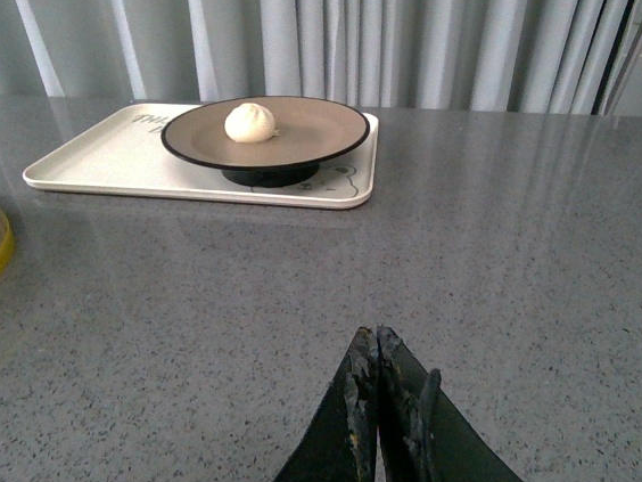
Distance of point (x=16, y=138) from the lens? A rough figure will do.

The depth is 62 centimeters.

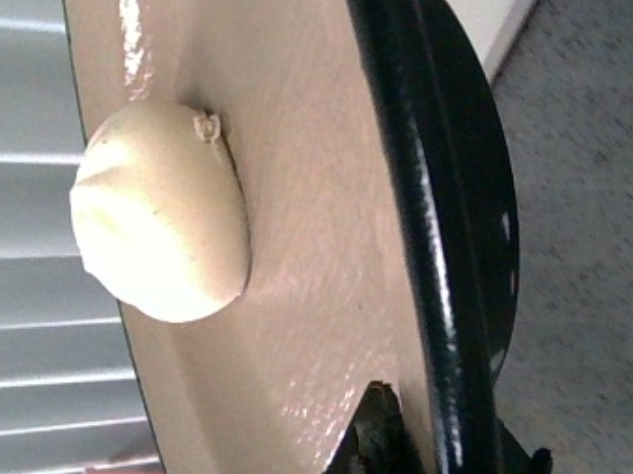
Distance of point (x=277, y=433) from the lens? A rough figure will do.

The depth is 18 centimeters.

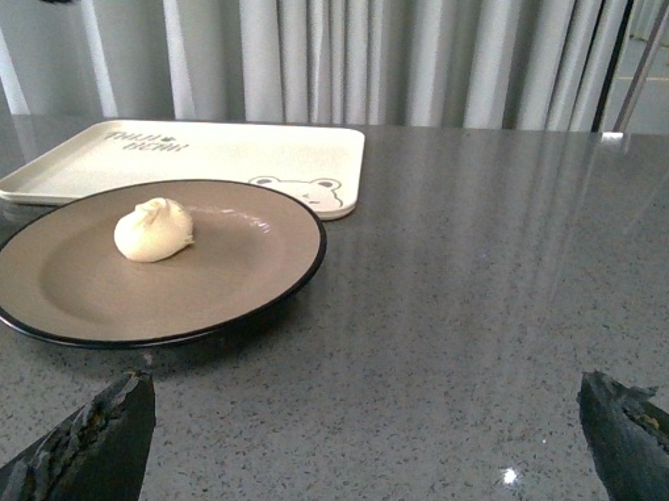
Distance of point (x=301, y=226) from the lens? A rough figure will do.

The depth is 39 centimeters.

